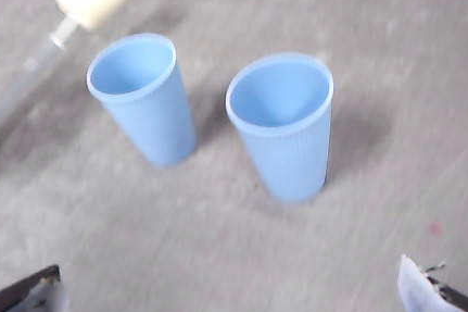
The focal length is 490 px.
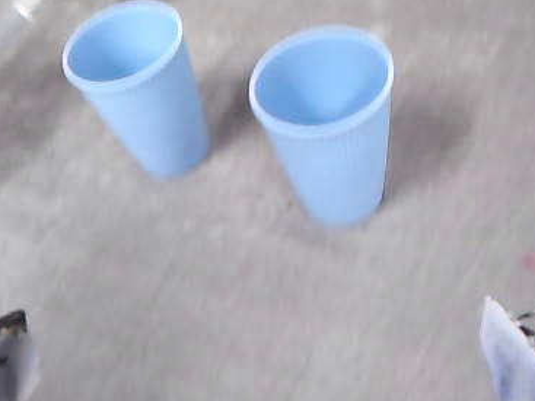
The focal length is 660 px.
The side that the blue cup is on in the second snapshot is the left.
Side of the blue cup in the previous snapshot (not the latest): left.
